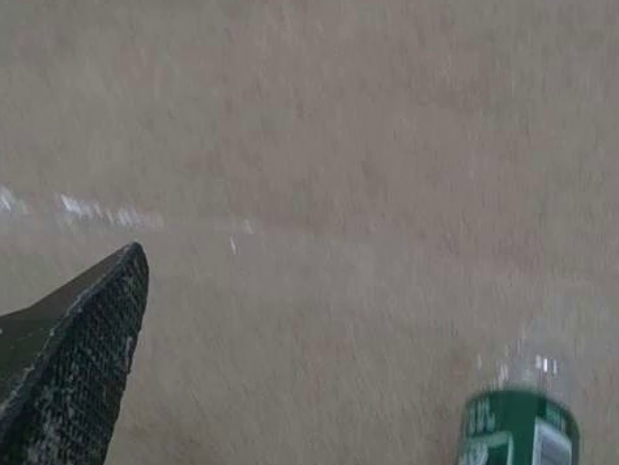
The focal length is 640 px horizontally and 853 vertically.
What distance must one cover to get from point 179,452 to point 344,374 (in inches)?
3.46

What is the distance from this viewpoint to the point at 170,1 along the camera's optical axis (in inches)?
20.53

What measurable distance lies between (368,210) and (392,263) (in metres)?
0.036

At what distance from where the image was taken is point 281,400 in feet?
1.075

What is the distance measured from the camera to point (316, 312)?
14.02 inches

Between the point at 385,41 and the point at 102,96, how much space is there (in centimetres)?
21.1

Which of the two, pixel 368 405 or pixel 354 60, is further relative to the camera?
pixel 354 60

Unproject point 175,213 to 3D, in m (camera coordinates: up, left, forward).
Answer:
(0.008, 0.082, 0.399)

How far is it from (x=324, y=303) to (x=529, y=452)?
135 millimetres

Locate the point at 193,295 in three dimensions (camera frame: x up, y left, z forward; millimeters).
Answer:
(-27, 65, 366)

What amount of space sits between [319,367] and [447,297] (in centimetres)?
8.1

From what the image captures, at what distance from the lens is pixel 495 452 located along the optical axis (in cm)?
26.7

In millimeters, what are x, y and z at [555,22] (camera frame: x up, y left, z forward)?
(127, -199, 499)

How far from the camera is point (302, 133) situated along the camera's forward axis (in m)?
0.435

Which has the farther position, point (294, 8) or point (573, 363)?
point (294, 8)

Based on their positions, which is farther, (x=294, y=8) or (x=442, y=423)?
(x=294, y=8)

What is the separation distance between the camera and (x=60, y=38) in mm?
497

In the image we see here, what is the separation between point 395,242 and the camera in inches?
15.02

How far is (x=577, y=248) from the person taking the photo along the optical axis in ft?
1.230

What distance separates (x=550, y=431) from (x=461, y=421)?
0.148 ft

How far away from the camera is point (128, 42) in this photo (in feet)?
1.622
